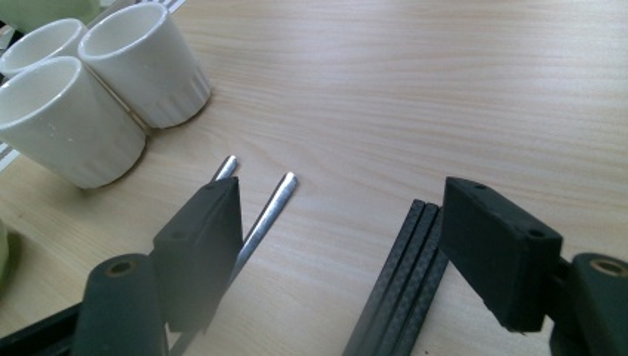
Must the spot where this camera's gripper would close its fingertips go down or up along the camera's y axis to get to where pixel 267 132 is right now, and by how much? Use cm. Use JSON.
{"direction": "up", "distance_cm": 3.7}

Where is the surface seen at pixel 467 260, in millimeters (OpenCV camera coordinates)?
(42, 23, 88)

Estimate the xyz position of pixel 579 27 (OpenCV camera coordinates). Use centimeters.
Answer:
(17.2, -9.7, 20.7)

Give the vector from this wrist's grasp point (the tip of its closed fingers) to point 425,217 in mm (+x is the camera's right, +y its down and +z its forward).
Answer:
(45, 13, 42)

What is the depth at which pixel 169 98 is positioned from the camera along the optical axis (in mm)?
224

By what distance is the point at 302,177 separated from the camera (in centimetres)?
19.1

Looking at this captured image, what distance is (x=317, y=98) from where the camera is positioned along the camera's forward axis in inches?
8.95

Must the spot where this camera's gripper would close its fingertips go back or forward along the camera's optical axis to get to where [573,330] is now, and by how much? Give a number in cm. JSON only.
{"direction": "back", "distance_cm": 5.0}

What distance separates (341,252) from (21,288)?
196 millimetres

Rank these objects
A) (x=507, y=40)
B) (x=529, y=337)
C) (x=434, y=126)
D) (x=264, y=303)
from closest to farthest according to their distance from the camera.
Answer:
(x=529, y=337), (x=264, y=303), (x=434, y=126), (x=507, y=40)

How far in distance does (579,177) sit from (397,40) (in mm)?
152

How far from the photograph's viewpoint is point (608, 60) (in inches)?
7.38

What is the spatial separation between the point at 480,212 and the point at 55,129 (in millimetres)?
218

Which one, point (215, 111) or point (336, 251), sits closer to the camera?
point (336, 251)

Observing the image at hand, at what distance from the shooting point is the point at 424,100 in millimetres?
203

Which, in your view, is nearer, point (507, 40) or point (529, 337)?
point (529, 337)

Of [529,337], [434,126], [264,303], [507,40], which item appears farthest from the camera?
[507,40]

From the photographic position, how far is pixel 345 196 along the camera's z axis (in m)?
0.177

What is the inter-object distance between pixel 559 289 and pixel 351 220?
0.349ft

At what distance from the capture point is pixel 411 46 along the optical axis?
0.236m

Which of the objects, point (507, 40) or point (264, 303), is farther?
point (507, 40)

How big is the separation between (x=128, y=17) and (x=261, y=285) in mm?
209

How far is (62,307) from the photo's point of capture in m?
0.179

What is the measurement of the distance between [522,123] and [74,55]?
0.946 feet

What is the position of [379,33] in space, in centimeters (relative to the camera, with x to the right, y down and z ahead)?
(5.2, -11.4, 25.4)

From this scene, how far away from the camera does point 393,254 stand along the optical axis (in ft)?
0.487

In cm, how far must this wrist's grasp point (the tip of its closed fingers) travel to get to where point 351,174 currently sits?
7.3
